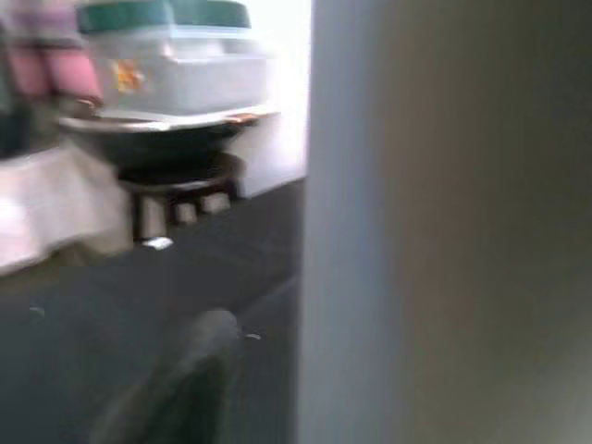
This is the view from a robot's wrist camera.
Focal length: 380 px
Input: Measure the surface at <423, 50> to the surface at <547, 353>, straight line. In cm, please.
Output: They're about 18.6 cm apart.
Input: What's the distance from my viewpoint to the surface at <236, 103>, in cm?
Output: Close to 73.7 cm.
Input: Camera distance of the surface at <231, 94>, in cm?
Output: Somewhere near 72.3 cm.
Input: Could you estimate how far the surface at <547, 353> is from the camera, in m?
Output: That's 0.204 m.
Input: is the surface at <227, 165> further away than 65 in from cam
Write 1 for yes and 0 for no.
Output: 0
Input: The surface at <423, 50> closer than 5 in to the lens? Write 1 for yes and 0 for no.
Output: 0
